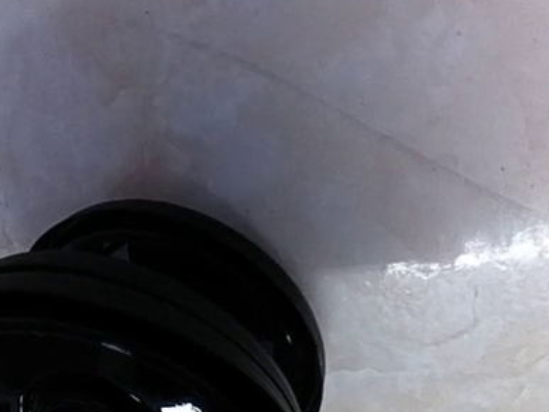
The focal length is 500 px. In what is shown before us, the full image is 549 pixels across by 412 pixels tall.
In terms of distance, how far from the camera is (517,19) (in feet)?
0.296

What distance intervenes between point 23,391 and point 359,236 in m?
0.091

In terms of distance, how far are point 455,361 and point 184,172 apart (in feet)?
0.295

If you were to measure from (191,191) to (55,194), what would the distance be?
0.048m

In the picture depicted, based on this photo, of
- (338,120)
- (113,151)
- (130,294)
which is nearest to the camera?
(130,294)

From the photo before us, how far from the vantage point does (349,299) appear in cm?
12.9

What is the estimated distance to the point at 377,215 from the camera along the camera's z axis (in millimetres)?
117

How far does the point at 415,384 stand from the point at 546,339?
0.040 meters

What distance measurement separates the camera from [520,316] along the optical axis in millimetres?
117

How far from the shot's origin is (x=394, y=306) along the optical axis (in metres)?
0.126

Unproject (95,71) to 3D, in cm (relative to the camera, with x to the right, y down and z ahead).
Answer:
(-4.7, -3.5, 12.3)

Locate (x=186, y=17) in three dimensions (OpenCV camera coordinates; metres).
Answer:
(-0.021, -0.044, 0.110)

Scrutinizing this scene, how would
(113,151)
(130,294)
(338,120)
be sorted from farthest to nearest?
(113,151) > (338,120) > (130,294)

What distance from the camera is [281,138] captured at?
11.6 cm

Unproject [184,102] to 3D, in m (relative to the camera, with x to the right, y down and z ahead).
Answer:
(-0.022, -0.025, 0.119)

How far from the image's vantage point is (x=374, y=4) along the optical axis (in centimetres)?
9.8

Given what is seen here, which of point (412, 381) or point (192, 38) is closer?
point (192, 38)

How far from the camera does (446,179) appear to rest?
10.9 centimetres

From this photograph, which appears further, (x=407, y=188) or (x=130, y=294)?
(x=407, y=188)

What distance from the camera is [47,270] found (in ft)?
0.287

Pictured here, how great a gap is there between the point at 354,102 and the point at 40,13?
0.291 ft

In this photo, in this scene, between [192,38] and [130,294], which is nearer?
[130,294]

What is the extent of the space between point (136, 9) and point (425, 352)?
11.7 cm
